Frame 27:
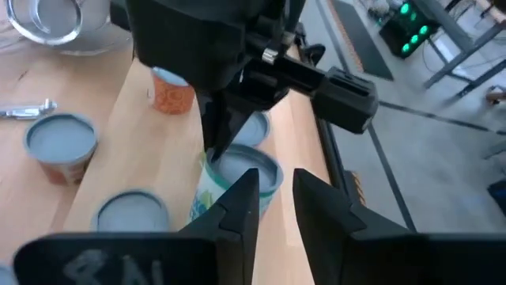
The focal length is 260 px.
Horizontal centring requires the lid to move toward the right.
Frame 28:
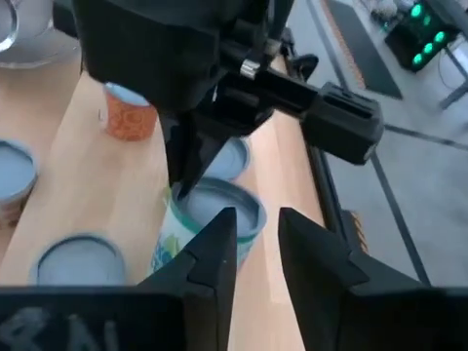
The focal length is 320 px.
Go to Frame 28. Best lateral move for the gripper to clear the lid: right.
